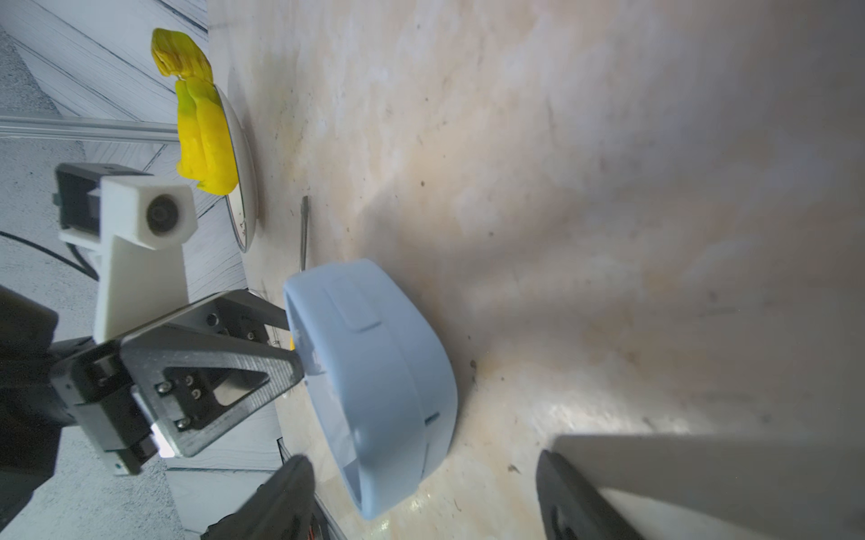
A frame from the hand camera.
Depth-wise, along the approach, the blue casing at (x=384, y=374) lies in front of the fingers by 1.4 cm.
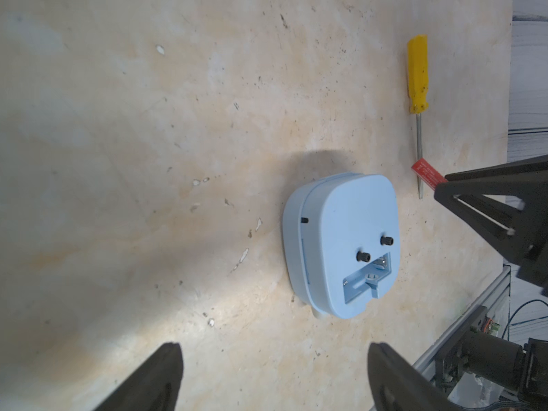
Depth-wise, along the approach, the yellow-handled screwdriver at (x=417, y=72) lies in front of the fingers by 21.1 cm.
